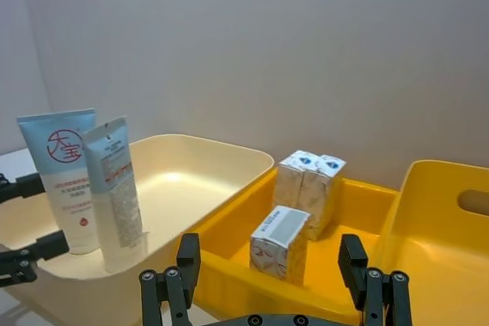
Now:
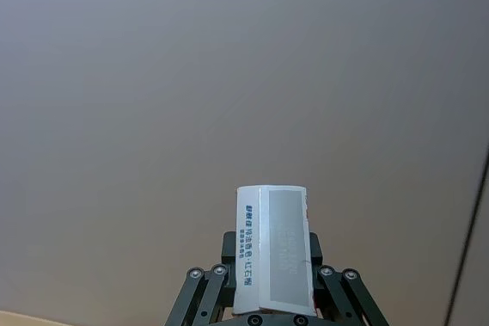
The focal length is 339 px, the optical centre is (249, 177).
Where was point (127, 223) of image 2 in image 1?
[298, 43]
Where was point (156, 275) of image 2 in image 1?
[318, 93]
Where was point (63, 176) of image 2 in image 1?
[248, 4]
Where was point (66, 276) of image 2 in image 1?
[238, 101]
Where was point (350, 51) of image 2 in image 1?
out of view
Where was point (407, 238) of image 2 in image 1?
out of view
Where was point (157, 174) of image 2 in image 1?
out of view
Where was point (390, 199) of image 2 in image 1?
out of view
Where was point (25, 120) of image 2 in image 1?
out of view
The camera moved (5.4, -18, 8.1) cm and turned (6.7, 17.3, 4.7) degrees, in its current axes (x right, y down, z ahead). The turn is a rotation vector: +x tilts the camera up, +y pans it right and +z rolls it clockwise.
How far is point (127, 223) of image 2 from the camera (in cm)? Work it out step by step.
In image 1: (298, 43)
Lens distortion: small
Without the rotation = (298, 43) rotated by (-6.7, -17.3, -4.7) degrees = (186, 87)
Shift in y = 87 - 223 = -136 px
Pixels from centre = 87 - 177 = -90 px
Depth = (focal length * move down - pixels from centre * move ahead) / shift = (339 * (-18) - (-90) * 8.1) / (-136) = (-6102 - (-729)) / (-136) = -5373 / (-136) = 39.5 cm
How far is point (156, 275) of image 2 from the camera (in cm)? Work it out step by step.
In image 1: (318, 93)
Lens distortion: small
Without the rotation = (318, 93) rotated by (-6.7, -17.3, -4.7) degrees = (209, 134)
Shift in y = 134 - 275 = -141 px
Pixels from centre = 134 - 177 = -43 px
Depth = (focal length * move down - pixels from centre * move ahead) / shift = (339 * (-18) - (-43) * 8.1) / (-141) = (-6102 - (-348.3)) / (-141) = -5753.7 / (-141) = 40.8 cm
